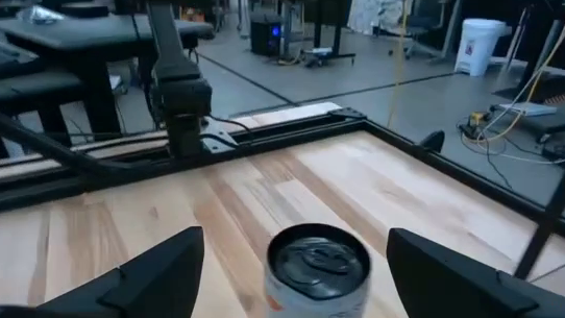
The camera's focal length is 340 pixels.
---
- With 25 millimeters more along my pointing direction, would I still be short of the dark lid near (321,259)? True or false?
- true
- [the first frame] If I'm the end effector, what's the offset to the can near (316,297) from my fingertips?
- 12 millimeters to the right, 47 millimeters down and 30 millimeters forward to reach the can near (316,297).
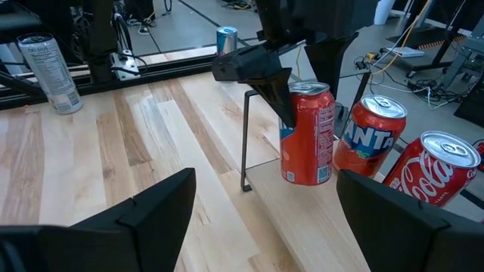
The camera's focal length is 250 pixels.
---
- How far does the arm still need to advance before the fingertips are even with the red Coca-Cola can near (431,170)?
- 134 millimeters ahead.
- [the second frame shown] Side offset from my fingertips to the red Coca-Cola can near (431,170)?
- Best guess: 186 millimeters to the right.
